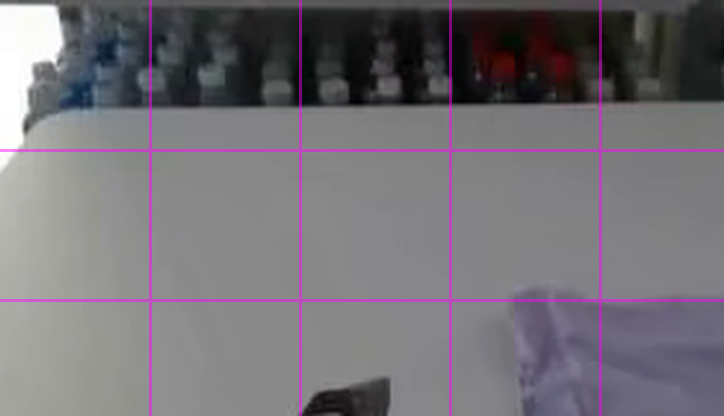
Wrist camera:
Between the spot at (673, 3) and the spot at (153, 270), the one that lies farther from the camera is the spot at (673, 3).
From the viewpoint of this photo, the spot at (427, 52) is 123.3 cm away.
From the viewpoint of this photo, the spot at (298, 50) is 125.2 cm away.
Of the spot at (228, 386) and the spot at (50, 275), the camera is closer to the spot at (228, 386).
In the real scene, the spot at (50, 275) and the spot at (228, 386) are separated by 12.9 cm, point to point.
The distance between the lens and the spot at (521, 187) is 50.6 cm.
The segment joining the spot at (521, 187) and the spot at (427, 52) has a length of 75.7 cm.
